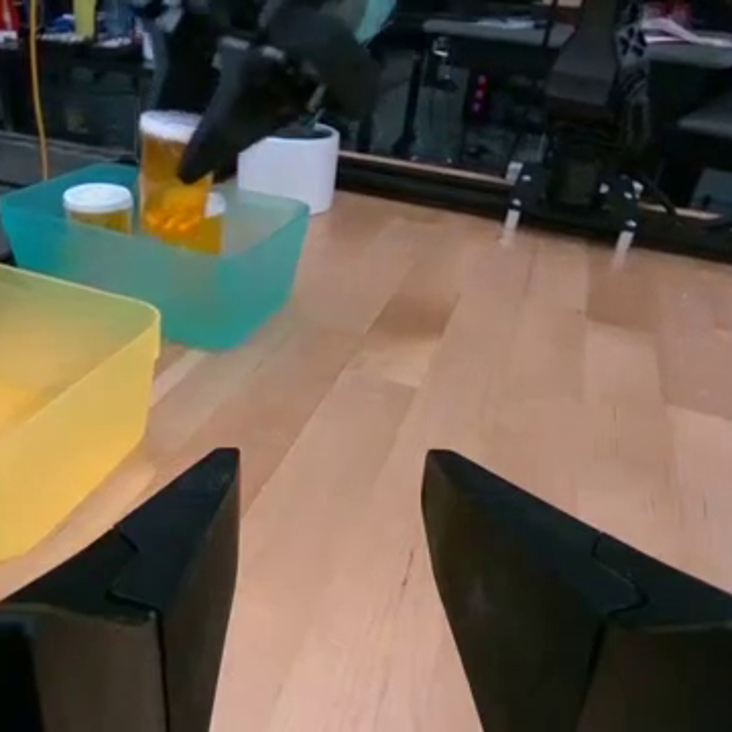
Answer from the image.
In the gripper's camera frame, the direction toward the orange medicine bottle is up.
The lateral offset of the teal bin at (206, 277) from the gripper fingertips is 4.9 centimeters to the left.
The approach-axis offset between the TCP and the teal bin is 27.9 centimeters.
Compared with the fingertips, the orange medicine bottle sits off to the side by 6.8 centimeters to the left.
